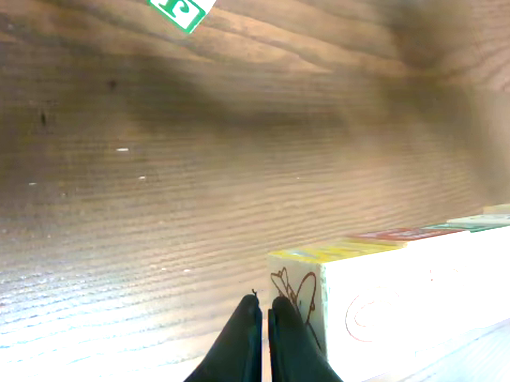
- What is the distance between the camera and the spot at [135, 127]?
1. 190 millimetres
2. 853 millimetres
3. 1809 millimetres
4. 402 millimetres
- 1
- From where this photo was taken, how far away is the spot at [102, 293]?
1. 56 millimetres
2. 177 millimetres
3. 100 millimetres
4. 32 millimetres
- 2
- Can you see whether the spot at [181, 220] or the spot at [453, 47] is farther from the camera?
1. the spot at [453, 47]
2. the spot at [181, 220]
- 1
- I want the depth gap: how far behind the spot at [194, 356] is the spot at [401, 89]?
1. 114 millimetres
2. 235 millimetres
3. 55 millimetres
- 1
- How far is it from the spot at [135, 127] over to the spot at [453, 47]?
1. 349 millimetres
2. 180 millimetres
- 1
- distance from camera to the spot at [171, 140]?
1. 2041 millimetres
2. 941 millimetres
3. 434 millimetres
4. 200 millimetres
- 4
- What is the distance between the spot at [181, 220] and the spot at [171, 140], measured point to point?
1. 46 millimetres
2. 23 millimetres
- 1
